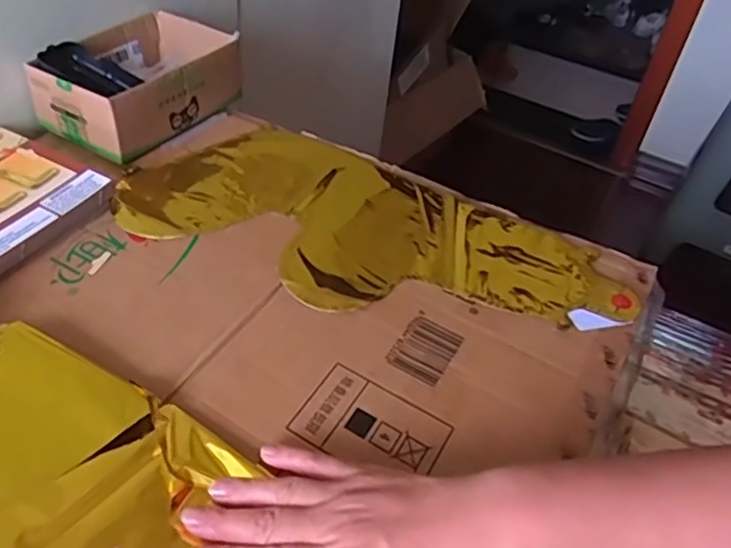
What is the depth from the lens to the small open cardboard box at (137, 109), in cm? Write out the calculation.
Edges: (36, 119), (238, 34)
True size across the view ≈ 23.2 cm
Size in the image = √((238 − 36)² + (119 − 34)²) = 219 px
Focal length ≈ 660 px
Distance = focal length × true size ÷ size in the image = 660 × 23.2 ÷ 219 = 69.9 cm
